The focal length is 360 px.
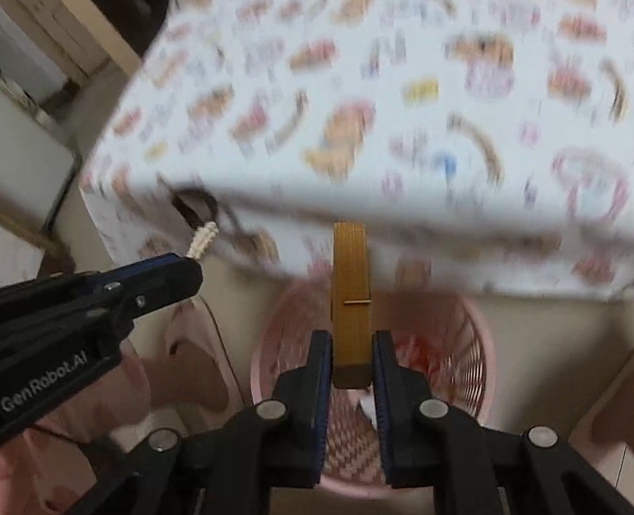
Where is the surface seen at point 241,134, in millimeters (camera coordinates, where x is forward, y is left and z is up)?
(184, 42, 67)

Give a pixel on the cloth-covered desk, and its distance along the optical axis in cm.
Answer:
[470, 88], 14.2 cm

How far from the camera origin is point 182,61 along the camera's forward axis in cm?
26.0

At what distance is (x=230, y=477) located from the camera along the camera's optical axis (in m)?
0.057

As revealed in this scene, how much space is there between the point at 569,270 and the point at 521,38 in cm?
12.9

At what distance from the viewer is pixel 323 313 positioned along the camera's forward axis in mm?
434

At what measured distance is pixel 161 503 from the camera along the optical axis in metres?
0.050

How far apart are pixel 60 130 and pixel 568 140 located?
2.266 m

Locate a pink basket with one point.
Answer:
(476, 351)

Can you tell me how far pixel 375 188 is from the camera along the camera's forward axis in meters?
0.143

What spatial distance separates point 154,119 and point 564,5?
0.975ft

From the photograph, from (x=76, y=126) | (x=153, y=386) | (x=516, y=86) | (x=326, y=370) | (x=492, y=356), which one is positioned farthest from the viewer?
(x=76, y=126)

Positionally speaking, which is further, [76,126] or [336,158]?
[76,126]

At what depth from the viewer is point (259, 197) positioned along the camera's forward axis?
0.573 feet

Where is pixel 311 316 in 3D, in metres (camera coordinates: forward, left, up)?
(0.419, 0.007, -0.069)

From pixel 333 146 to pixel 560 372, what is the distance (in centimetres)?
47.4

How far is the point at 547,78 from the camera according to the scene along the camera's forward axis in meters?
0.128

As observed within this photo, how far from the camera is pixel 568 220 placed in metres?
0.110

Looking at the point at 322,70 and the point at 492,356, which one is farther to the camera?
the point at 492,356
